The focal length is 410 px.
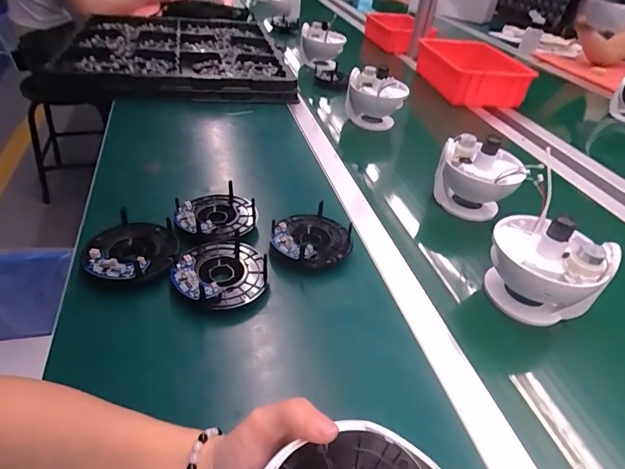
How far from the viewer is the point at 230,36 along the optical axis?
1.113 meters

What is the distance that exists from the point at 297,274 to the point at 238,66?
0.661 meters

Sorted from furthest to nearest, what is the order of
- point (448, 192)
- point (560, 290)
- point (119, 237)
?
point (448, 192) > point (119, 237) > point (560, 290)

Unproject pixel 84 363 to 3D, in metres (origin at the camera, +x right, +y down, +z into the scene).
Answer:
(-0.220, 0.124, 0.395)

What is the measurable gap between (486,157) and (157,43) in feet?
2.835

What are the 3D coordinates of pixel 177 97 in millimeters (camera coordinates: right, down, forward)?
(-272, -274, 825)

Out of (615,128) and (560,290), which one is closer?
(560,290)

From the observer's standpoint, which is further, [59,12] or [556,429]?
[59,12]

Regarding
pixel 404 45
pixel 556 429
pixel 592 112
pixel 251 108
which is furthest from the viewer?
pixel 592 112

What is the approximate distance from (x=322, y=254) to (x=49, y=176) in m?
1.524

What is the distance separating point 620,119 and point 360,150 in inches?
28.01

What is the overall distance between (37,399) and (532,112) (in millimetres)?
1620

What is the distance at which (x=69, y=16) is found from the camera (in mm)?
1544

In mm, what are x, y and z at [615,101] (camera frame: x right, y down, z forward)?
(776, -341, 1055)

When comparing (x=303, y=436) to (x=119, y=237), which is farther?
(x=119, y=237)

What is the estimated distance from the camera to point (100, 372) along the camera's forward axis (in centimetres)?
38.6

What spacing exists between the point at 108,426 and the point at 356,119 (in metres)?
0.751

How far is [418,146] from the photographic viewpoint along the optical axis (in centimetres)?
139.5

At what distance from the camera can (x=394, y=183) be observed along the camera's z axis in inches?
61.23

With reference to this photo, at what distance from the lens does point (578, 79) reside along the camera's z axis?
1353mm

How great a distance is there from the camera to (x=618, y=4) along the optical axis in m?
1.160

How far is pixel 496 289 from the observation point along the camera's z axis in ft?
1.643

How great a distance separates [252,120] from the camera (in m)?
0.783
